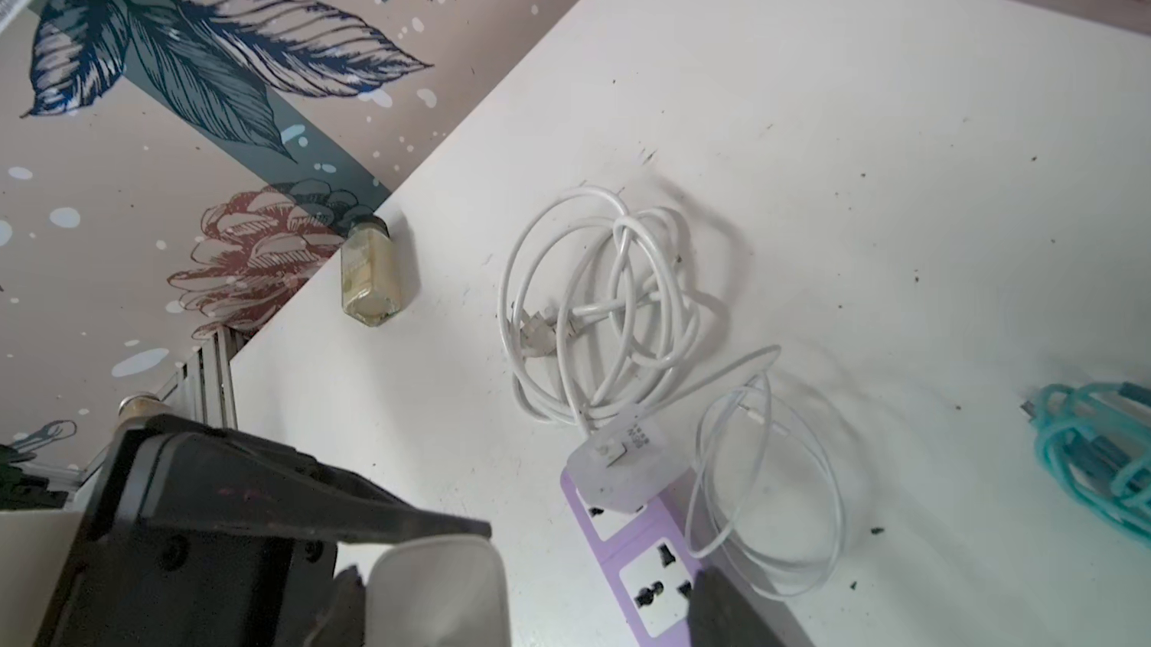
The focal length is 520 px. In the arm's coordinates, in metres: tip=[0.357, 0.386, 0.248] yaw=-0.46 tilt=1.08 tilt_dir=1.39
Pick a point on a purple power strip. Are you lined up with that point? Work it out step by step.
Purple power strip: at (648, 561)
Spot straight below the gripper: (532, 594)
Error right in the image ≈ -0.034 m, after correcting for the viewing angle (in raw pixels, the point is right of the landing spot)
Error up in the image ≈ 0.029 m
Image right, in the arm's axes = (cos(yaw), sin(yaw)) = (cos(-0.46), sin(-0.46)) = (0.896, -0.444)
Image up, in the arm's axes = (-sin(yaw), cos(yaw)) = (0.444, 0.896)
Move = error right * image right + error up * image up = -0.034 * (0.896, -0.444) + 0.029 * (0.444, 0.896) = (-0.018, 0.041) m
Target = tip + move = (0.357, 0.386) + (-0.018, 0.041) = (0.339, 0.427) m
Distance to move = sqrt((-0.018)^2 + 0.041^2) = 0.045 m
Lined up (within 0.02 m)? 0.045 >= 0.02, so no
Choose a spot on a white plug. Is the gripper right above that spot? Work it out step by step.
White plug: at (623, 473)
Spot straight below the gripper: (532, 594)
Error right in the image ≈ -0.028 m, after correcting for the viewing angle (in raw pixels, the point is right of the landing spot)
Error up in the image ≈ 0.060 m
Image right, in the arm's axes = (cos(yaw), sin(yaw)) = (cos(-0.46), sin(-0.46)) = (0.896, -0.444)
Image up, in the arm's axes = (-sin(yaw), cos(yaw)) = (0.444, 0.896)
Move = error right * image right + error up * image up = -0.028 * (0.896, -0.444) + 0.060 * (0.444, 0.896) = (0.002, 0.066) m
Target = tip + move = (0.357, 0.386) + (0.002, 0.066) = (0.359, 0.452) m
Distance to move = sqrt(0.002^2 + 0.066^2) = 0.066 m
Lined up (within 0.02 m)? 0.066 >= 0.02, so no
